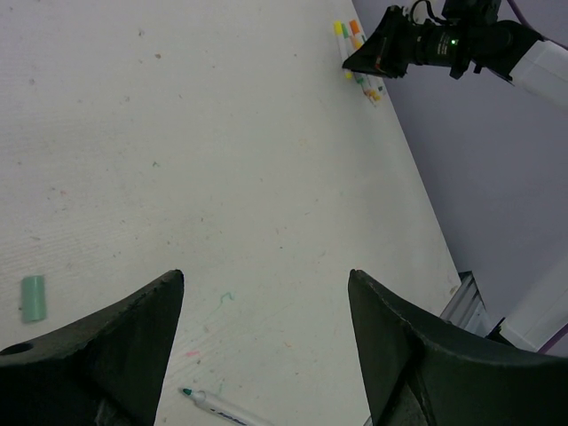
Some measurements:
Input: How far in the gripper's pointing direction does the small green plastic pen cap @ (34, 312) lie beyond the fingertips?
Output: About 2.7 cm, forward only.
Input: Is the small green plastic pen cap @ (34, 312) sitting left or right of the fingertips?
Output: Left for the small green plastic pen cap @ (34, 312).
